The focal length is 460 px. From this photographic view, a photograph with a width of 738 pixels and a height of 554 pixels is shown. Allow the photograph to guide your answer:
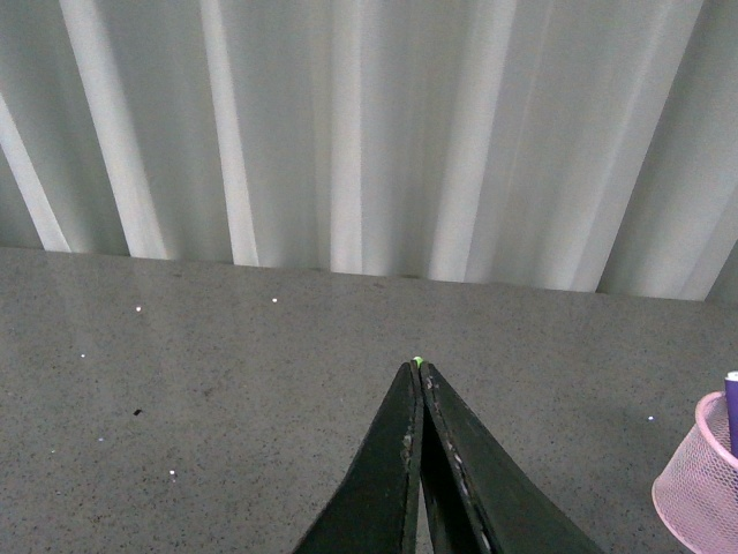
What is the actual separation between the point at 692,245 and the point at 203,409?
2.115ft

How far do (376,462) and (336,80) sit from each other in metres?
0.541

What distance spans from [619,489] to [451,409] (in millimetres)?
397

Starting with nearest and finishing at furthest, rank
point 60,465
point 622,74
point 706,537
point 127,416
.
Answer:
point 706,537
point 60,465
point 127,416
point 622,74

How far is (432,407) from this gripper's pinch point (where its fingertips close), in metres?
0.020

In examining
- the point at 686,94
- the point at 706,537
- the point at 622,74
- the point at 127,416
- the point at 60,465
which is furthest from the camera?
the point at 686,94

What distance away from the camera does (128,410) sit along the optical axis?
436 millimetres

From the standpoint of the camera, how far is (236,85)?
531mm

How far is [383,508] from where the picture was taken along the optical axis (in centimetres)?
6.0

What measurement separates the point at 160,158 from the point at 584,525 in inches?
24.79

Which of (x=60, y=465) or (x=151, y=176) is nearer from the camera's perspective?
(x=60, y=465)

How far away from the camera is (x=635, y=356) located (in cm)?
54.4

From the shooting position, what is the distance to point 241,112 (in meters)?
0.550

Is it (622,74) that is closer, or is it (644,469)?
(644,469)

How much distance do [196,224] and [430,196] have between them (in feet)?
1.143

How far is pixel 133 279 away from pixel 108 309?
74 mm

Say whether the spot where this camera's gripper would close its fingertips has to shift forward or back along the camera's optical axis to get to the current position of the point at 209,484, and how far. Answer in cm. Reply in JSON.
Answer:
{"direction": "forward", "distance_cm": 27.3}

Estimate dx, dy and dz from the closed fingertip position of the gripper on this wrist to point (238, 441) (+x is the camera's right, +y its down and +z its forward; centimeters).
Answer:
(-12.6, 12.0, 31.0)

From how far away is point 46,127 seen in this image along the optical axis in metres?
0.604

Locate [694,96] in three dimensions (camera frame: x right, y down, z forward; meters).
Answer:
(0.392, -0.225, 0.548)

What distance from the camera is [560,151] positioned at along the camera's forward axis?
0.590 metres

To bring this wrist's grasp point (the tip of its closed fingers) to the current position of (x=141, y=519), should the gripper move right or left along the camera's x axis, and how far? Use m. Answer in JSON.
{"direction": "left", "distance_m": 0.181}

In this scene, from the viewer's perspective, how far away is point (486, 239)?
63.2cm

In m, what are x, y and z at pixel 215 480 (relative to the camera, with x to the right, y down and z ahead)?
(-0.126, 0.162, 0.376)

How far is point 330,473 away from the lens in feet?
1.274

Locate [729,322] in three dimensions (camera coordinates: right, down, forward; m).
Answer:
(0.493, 0.053, 0.622)

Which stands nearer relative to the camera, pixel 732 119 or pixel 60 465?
pixel 60 465
